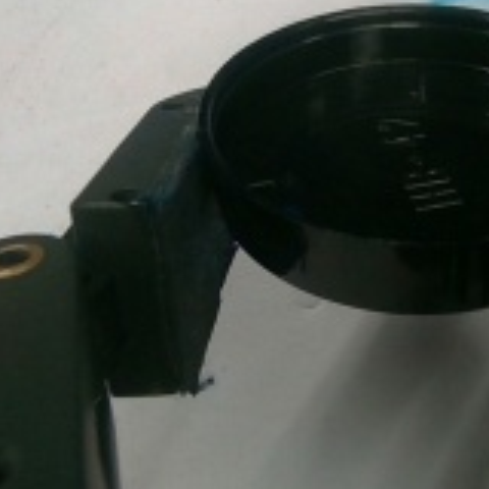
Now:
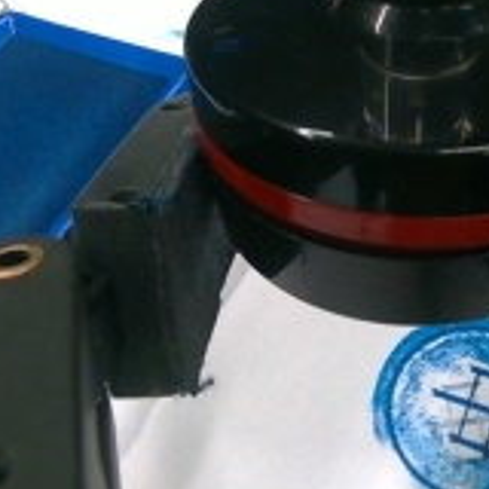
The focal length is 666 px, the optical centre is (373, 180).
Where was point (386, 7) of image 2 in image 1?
moved
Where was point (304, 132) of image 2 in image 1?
moved
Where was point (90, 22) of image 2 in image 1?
out of view
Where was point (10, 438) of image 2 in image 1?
on the gripper
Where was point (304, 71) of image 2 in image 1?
moved
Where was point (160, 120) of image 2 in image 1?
on the gripper
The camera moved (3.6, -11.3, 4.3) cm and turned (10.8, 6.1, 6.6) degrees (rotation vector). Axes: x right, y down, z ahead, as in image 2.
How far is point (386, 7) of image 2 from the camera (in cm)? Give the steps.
Match in image 1: it moved, so can't triangulate
Depth ≈ 6.9 cm
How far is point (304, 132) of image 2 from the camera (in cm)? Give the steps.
Match in image 1: it moved, so can't triangulate
Depth ≈ 6.2 cm
